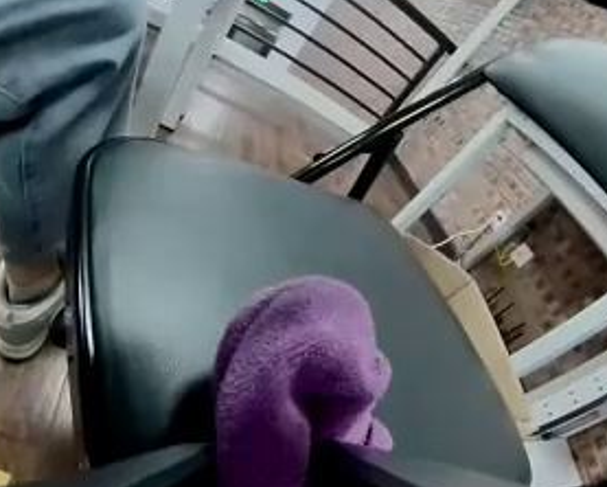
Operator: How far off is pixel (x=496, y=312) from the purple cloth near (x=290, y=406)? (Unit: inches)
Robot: 62.1
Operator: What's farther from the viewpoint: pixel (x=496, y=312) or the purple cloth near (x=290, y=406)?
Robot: pixel (x=496, y=312)
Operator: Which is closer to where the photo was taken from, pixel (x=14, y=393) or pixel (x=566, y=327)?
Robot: pixel (x=14, y=393)
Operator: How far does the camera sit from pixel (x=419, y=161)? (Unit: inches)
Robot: 89.2
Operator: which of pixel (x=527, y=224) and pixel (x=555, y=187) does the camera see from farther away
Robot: pixel (x=527, y=224)
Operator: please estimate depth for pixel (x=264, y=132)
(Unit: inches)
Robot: 59.2
